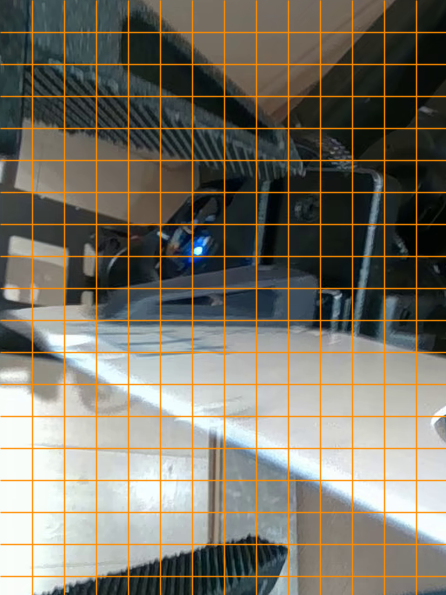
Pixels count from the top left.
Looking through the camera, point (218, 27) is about 94.2 cm away.
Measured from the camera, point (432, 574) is 150.6 cm away.
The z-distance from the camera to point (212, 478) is 117.5 cm.
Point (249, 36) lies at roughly 94.7 cm from the camera.
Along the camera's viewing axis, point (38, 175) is 114.7 cm out.
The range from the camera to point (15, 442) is 96.7 cm.
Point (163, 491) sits 109.8 cm from the camera.
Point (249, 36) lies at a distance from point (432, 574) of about 142.8 cm.
